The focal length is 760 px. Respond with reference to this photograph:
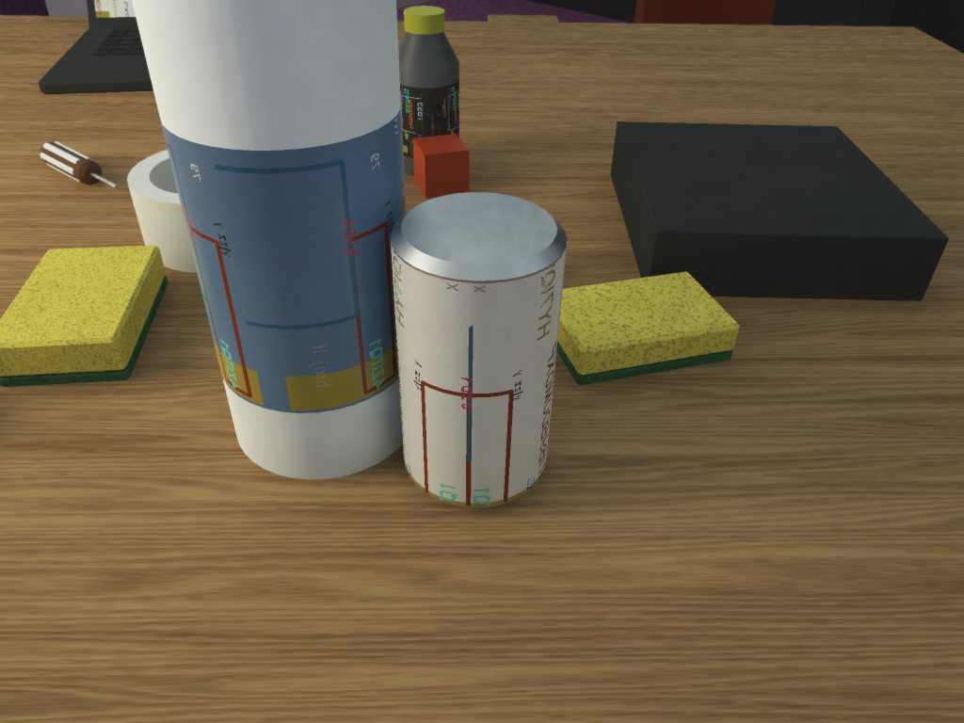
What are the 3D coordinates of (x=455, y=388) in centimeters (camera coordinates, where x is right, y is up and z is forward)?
(-1.0, -1.0, 28.9)

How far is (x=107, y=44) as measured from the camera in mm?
849

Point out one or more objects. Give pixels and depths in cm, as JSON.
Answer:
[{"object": "screwdriver", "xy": [72, 164], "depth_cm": 57.9}, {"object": "sponge", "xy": [82, 316], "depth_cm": 39.8}]

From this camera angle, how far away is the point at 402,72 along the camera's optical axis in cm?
56.7

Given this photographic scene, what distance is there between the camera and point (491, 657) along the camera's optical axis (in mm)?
276

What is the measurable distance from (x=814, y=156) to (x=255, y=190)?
1.422ft

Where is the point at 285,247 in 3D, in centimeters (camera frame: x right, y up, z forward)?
(-7.1, 4.1, 27.3)

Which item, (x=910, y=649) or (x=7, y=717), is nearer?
(x=7, y=717)

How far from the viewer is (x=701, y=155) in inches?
21.30

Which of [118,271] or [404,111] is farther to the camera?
[404,111]

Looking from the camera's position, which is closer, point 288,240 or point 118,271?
point 288,240

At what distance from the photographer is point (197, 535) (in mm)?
319

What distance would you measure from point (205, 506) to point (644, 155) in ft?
1.239

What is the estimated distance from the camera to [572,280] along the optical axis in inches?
19.23

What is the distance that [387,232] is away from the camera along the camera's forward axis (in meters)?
0.295

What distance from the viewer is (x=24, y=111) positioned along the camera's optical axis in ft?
2.341

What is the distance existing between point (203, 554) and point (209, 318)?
97 millimetres

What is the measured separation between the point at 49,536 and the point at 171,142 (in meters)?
0.173
